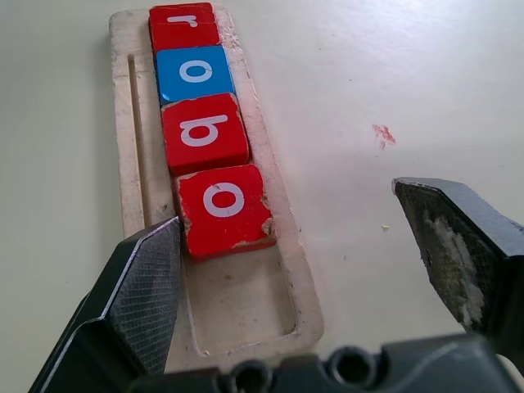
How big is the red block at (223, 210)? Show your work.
Real span ≈ 2.8 cm
Edge pixels: (183, 219), (267, 202)
Span in pixels = √((267 − 183)² + (219 − 202)²) = 86 px
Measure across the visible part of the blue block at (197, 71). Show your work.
Real span ≈ 3.0 cm
Edge pixels: (157, 78), (227, 66)
Span in pixels = √((227 − 157)² + (78 − 66)²) = 71 px
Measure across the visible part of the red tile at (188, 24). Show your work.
Real span ≈ 3.0 cm
Edge pixels: (150, 29), (215, 22)
Span in pixels = √((215 − 150)² + (29 − 22)²) = 65 px
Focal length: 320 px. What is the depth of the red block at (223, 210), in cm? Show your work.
Depth = focal length × real span ÷ span in pixels = 320 × 2.8 ÷ 86 = 10.4 cm
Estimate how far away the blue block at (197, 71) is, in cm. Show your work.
Depth = focal length × real span ÷ span in pixels = 320 × 3.0 ÷ 71 = 13.5 cm
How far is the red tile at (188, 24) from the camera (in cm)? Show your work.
Depth = focal length × real span ÷ span in pixels = 320 × 3.0 ÷ 65 = 14.8 cm
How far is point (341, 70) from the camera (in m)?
0.165
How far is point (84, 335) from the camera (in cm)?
5.9
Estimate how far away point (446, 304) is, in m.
0.080
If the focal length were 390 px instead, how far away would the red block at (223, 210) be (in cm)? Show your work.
Depth = focal length × real span ÷ span in pixels = 390 × 2.8 ÷ 86 = 12.7 cm
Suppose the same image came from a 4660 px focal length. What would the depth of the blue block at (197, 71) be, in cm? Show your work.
Depth = focal length × real span ÷ span in pixels = 4660 × 3.0 ÷ 71 = 196.9 cm
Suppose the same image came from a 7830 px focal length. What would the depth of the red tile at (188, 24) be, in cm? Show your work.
Depth = focal length × real span ÷ span in pixels = 7830 × 3.0 ÷ 65 = 361.4 cm
